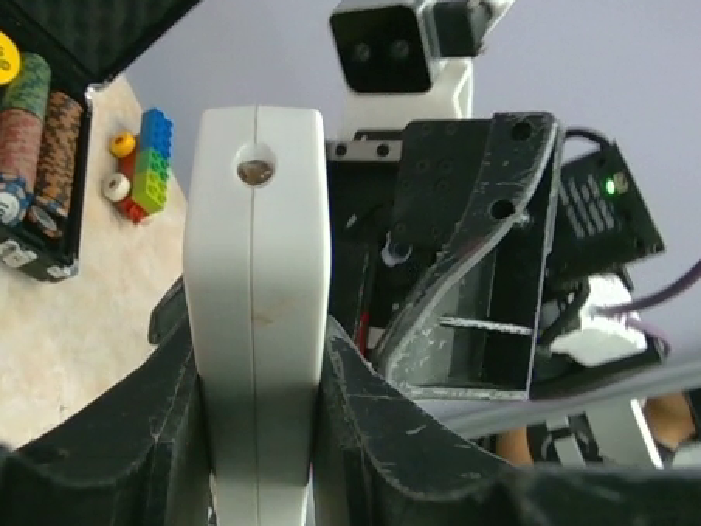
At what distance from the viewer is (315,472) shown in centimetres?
12.8

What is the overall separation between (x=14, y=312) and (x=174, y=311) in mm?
336

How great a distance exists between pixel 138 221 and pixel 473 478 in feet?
2.099

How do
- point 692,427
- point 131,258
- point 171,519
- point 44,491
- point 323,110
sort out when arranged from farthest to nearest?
1. point 692,427
2. point 323,110
3. point 131,258
4. point 171,519
5. point 44,491

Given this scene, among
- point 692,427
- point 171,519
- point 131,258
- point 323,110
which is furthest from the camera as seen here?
point 692,427

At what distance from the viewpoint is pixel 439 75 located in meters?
0.293

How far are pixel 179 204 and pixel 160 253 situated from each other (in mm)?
96

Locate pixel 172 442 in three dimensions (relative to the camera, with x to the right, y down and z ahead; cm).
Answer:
(-2.3, 2.3, 8.4)

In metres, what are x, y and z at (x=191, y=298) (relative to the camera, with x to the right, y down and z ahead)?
(-0.023, 0.005, 0.093)

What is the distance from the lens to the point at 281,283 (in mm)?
92

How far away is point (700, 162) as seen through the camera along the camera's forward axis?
2.604 ft

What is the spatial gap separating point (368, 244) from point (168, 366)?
0.176 meters

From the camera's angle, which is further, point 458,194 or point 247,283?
point 458,194

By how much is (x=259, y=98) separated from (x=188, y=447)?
0.773 meters

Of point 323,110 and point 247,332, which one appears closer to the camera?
point 247,332

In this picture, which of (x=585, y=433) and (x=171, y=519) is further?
(x=585, y=433)

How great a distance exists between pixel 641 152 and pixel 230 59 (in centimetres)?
49.2

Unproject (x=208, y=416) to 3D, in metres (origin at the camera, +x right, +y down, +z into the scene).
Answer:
(-0.024, 0.026, 0.112)

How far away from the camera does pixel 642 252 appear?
0.312m

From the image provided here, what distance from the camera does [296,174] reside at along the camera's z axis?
0.097 m

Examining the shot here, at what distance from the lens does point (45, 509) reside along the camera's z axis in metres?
0.042

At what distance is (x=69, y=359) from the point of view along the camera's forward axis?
1.766 ft

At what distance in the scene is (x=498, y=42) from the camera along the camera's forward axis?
0.772 meters
